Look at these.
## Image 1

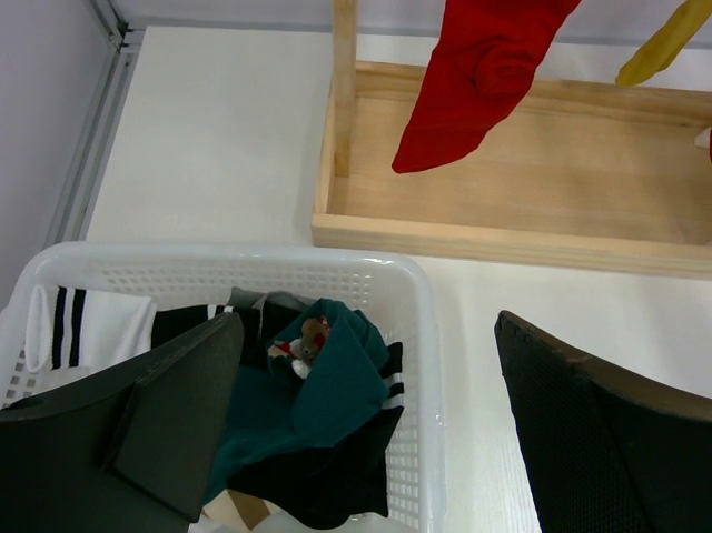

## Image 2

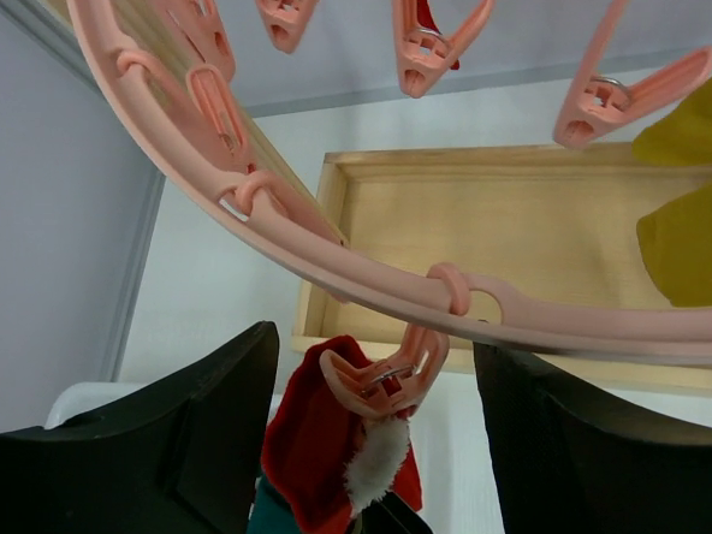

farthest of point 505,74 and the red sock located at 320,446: point 505,74
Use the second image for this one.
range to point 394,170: 21.6 in
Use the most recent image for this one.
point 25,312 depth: 22.6 in
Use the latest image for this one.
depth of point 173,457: 3.1 in
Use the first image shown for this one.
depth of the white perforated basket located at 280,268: 15.1 in
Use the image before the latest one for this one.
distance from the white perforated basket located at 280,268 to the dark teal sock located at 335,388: 4.6 in
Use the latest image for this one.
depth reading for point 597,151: 18.3 in
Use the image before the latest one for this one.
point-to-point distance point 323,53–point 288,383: 18.5 in
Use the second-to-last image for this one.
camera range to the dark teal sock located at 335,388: 13.2 in
